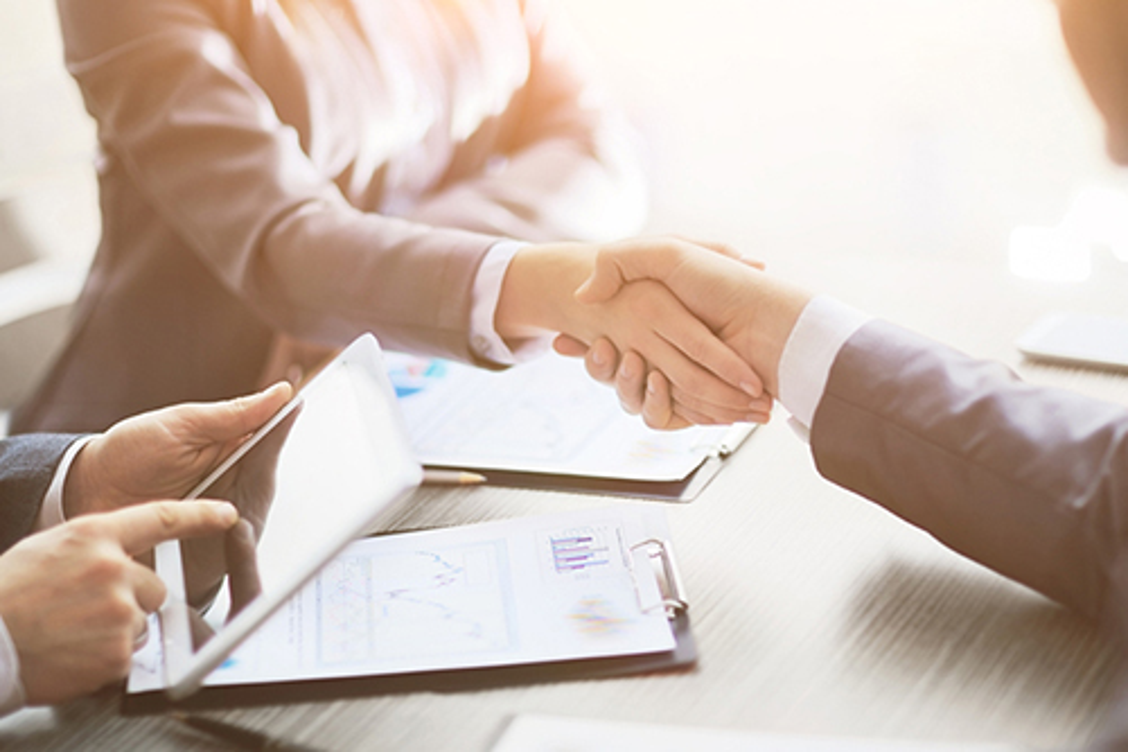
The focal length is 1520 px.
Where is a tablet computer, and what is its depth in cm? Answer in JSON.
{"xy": [283, 511], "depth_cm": 79.5}
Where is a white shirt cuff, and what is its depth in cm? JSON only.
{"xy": [815, 353], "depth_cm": 88.9}
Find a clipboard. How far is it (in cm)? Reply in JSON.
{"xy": [481, 676], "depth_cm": 78.5}
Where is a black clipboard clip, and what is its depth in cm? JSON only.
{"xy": [662, 576], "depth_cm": 84.8}
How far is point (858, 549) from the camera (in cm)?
86.4
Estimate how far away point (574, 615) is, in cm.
81.6
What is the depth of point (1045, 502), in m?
0.776
